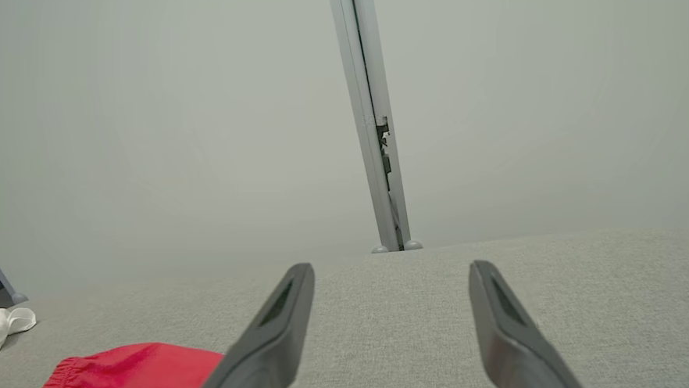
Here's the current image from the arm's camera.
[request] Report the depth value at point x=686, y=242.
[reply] 370 mm
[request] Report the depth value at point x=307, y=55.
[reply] 689 mm
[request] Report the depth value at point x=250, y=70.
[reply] 712 mm
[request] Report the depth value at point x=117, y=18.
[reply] 714 mm
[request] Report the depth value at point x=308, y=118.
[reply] 723 mm
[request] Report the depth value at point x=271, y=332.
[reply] 82 mm
